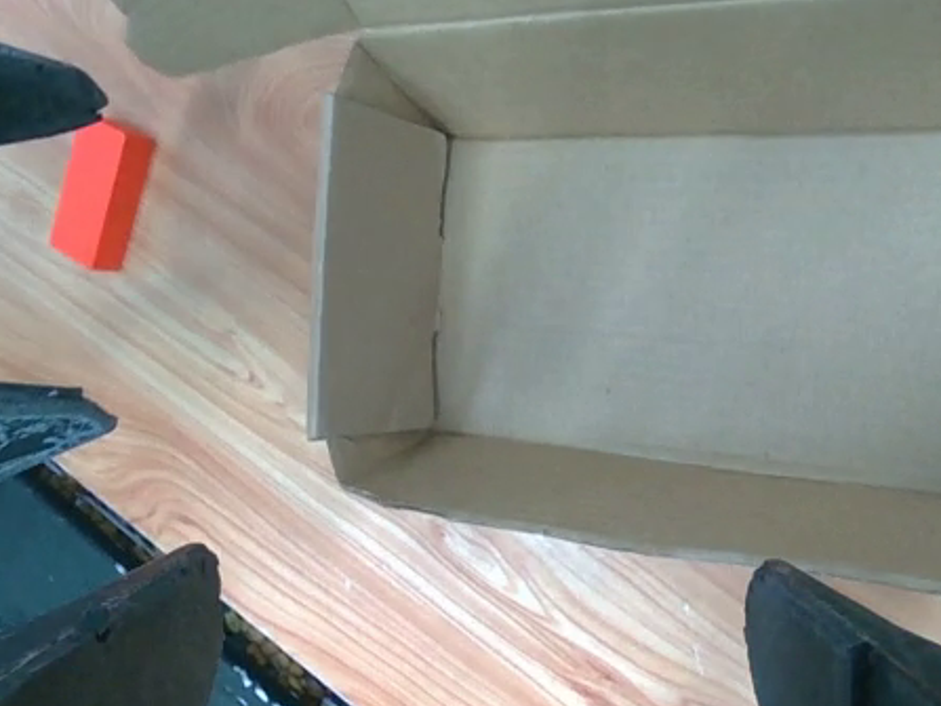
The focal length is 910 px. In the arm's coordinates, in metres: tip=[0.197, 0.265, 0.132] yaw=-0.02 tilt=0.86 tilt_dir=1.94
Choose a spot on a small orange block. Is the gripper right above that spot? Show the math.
Small orange block: pixel (102, 194)
Where the gripper would land: (638, 497)
Error right in the image ≈ -0.202 m
Error up in the image ≈ 0.094 m
Image right, in the arm's axes = (cos(yaw), sin(yaw)) = (cos(-0.02), sin(-0.02)) = (1.000, -0.020)
Image up, in the arm's axes = (-sin(yaw), cos(yaw)) = (0.020, 1.000)
Move = error right × image right + error up × image up = -0.202 × (1.000, -0.020) + 0.094 × (0.020, 1.000) = (-0.200, 0.098) m
New position = tip + move = (0.197, 0.265) + (-0.200, 0.098) = (-0.003, 0.363) m
Length of the move = √((-0.200)² + 0.098²) = 0.223 m
Lined up (within 0.02 m)? 0.223 ≥ 0.02, so no
